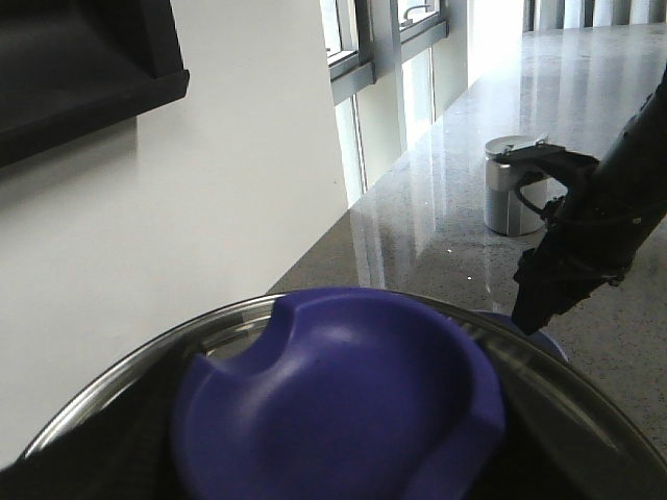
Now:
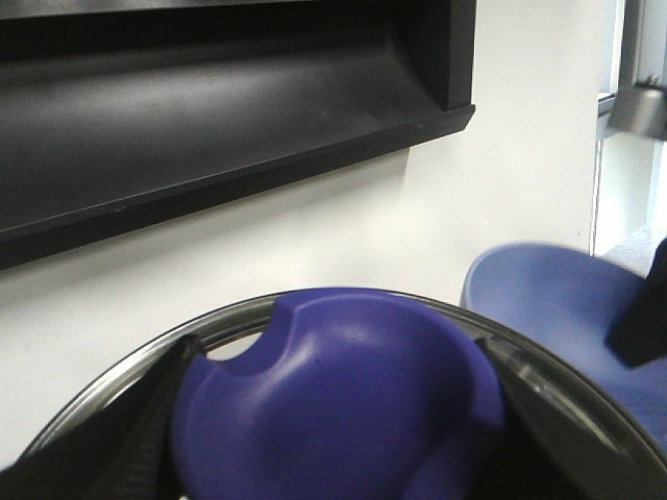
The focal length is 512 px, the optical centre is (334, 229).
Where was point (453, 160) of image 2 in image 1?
[191, 129]
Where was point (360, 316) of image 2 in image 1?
moved
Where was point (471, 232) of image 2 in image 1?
[229, 199]
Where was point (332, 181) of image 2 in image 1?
[43, 171]
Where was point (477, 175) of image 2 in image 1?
[222, 141]
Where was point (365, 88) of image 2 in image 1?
[51, 60]
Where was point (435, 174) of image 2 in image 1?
[173, 146]
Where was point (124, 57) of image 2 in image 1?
out of view
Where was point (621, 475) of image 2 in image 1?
on the gripper
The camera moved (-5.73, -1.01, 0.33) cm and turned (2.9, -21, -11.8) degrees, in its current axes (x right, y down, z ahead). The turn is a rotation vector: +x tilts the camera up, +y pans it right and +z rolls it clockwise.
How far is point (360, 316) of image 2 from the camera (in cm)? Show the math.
In image 1: it moved, so can't triangulate
Estimated depth ≈ 10.8 cm
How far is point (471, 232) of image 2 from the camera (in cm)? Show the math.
In image 1: (229, 199)
Lens distortion: small
Corrected for the turn = (229, 199) rotated by (-2.9, 21, 11.8) degrees = (423, 224)
Parallax in x = 423 − 471 = -48 px
Pixels from centre = 423 − 334 = 89 px
Depth = (focal length × move right − pixels from centre × move ahead) / parallax = (512 × (-5.73) − 89 × 0.33) / (-48) = (-2933.76 − 29.37) / (-48) = -2963.13 / (-48) = 61.7 cm
